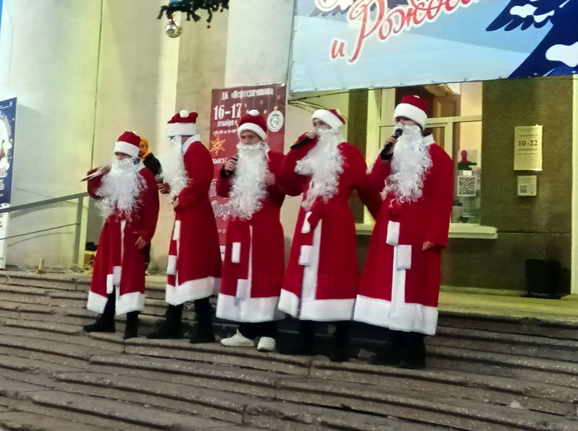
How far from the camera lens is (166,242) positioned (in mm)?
8852

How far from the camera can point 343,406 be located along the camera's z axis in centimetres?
388

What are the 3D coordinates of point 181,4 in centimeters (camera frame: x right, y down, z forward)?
(-118, -232, 721)

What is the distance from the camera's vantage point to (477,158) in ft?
25.2

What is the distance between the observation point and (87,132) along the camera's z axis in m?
9.59

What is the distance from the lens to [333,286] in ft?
14.3

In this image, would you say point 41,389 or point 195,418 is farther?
point 41,389

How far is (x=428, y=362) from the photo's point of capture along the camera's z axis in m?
4.32

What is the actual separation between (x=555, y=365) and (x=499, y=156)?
3938 mm

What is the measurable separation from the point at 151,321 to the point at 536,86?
4828mm

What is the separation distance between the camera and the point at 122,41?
32.1 feet

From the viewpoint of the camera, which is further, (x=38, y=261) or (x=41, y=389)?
(x=38, y=261)

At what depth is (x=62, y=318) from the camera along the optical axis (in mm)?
6270

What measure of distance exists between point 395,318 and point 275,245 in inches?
47.1

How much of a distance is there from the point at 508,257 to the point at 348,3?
331 centimetres

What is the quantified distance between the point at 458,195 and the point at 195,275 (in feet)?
12.7

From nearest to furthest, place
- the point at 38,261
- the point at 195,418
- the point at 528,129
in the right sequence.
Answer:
the point at 195,418
the point at 528,129
the point at 38,261

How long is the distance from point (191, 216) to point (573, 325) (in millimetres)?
2831

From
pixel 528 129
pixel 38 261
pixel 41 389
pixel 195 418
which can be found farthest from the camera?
pixel 38 261

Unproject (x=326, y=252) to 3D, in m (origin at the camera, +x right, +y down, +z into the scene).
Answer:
(0.25, 0.25, 4.42)

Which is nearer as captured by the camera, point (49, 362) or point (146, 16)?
point (49, 362)

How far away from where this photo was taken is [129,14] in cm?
983

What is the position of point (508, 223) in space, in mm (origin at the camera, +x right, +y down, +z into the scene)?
(2450, 88, 7336)
